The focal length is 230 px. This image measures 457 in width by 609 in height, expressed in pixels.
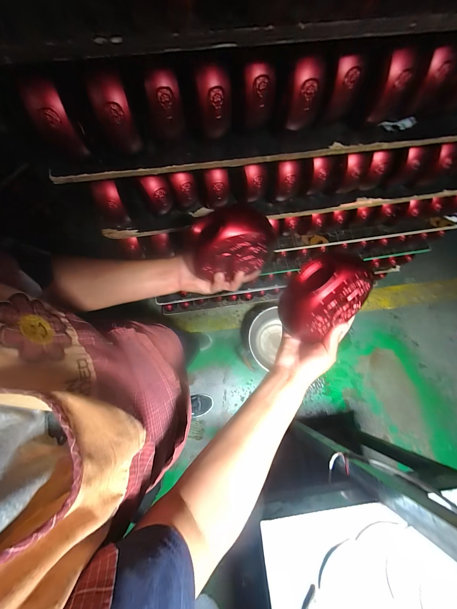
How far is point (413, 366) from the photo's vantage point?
128.7 centimetres

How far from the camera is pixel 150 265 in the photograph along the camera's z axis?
39.7 centimetres

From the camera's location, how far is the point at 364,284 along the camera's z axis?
0.307 m

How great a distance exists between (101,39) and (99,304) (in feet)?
1.098

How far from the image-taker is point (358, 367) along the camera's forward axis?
125.5 centimetres

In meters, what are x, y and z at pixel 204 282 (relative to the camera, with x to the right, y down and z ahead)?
(-0.041, -0.039, 0.407)

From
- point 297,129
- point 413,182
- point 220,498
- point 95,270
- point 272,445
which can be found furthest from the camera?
point 413,182

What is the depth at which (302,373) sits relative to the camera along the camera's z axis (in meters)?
0.329

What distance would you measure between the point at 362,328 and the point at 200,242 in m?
1.292

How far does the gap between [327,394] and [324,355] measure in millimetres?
1067

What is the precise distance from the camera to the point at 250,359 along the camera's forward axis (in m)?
1.143

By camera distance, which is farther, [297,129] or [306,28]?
[297,129]

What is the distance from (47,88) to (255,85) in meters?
0.307

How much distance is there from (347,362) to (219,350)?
700 millimetres

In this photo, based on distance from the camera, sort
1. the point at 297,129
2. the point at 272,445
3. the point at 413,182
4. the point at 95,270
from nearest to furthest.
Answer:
the point at 272,445 < the point at 95,270 < the point at 297,129 < the point at 413,182

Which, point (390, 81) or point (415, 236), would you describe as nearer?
point (390, 81)

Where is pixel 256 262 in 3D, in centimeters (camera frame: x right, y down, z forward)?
(4.6, -6.9, 38.0)

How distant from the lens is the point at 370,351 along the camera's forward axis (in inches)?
49.61

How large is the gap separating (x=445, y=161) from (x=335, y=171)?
0.242 metres

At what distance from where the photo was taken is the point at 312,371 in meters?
0.329

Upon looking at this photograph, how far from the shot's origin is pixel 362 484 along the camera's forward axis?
0.576m

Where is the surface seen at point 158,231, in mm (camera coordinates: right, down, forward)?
(-183, -190, 607)
